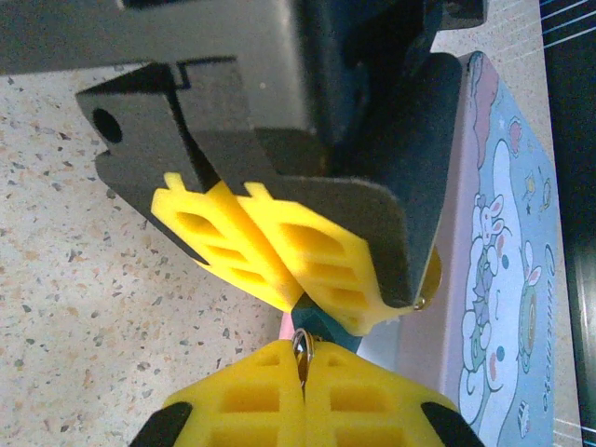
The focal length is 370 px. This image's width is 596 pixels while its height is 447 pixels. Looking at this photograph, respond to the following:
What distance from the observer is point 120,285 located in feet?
0.418

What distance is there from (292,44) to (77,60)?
1.20 inches

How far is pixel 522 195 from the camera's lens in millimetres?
164

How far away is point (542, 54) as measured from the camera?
0.450 metres

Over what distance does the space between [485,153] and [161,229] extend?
0.119m

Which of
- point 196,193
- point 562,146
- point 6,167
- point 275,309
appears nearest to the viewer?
point 196,193

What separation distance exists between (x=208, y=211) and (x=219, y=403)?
0.034m

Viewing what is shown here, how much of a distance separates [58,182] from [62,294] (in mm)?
37

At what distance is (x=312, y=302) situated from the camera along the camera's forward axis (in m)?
0.090

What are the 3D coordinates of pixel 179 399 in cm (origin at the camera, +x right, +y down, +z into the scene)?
(-2.2, 3.1, 6.5)

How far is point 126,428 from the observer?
4.94 inches

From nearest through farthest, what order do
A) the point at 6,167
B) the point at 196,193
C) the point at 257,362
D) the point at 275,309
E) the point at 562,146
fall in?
the point at 196,193 → the point at 257,362 → the point at 6,167 → the point at 275,309 → the point at 562,146

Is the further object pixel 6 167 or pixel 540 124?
pixel 540 124

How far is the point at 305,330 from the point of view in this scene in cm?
9.1

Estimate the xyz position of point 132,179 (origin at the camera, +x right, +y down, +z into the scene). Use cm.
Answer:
(-2.9, -0.8, 6.4)

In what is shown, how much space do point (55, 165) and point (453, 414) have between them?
0.426 feet

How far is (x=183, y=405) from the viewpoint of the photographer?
63 millimetres

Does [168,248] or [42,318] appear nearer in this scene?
[42,318]

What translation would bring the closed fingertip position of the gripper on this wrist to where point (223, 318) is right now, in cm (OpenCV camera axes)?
(-3.3, 0.4, 5.9)

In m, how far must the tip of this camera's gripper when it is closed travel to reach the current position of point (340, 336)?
0.011

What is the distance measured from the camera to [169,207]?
66mm

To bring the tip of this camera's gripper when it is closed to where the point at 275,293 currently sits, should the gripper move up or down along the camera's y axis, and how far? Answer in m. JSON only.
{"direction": "up", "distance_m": 0.018}

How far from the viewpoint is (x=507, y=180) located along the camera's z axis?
152mm

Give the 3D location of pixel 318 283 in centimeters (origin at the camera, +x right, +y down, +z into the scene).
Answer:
(0.4, 1.1, 7.2)

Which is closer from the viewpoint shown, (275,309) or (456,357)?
(456,357)

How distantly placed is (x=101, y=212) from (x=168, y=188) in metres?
0.080

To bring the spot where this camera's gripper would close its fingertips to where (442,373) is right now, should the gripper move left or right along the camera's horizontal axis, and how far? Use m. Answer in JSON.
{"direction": "right", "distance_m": 0.042}
